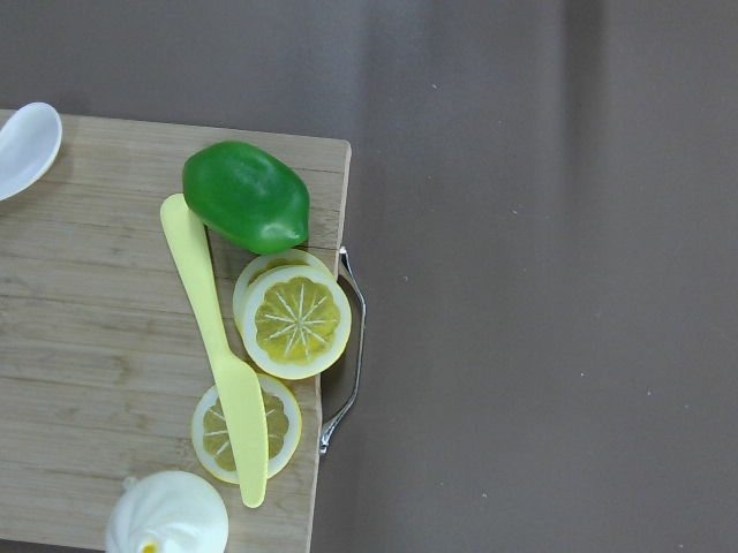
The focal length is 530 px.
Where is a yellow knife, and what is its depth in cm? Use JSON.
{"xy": [236, 380], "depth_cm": 28.6}
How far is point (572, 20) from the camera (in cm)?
33.4
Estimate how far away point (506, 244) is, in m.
0.32
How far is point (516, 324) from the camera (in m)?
0.31
